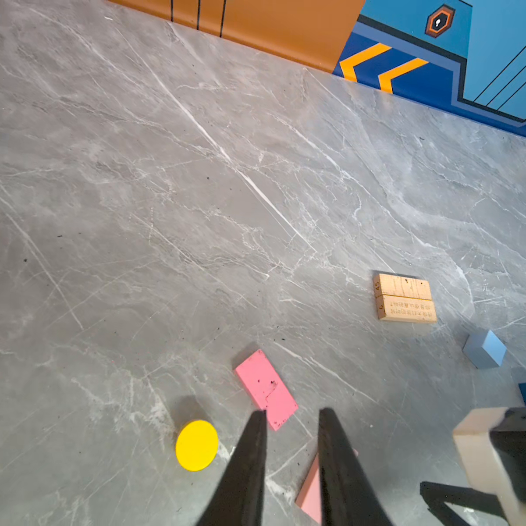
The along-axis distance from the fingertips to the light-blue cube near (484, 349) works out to 0.20 m.
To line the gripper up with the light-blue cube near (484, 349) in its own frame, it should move 0.23 m to the right and 0.16 m down.
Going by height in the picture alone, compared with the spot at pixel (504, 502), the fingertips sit higher.
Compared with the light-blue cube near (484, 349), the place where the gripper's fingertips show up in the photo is lower.
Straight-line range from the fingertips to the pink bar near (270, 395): 0.18 m.
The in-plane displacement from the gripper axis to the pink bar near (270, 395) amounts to 0.02 m to the left and 0.13 m down.
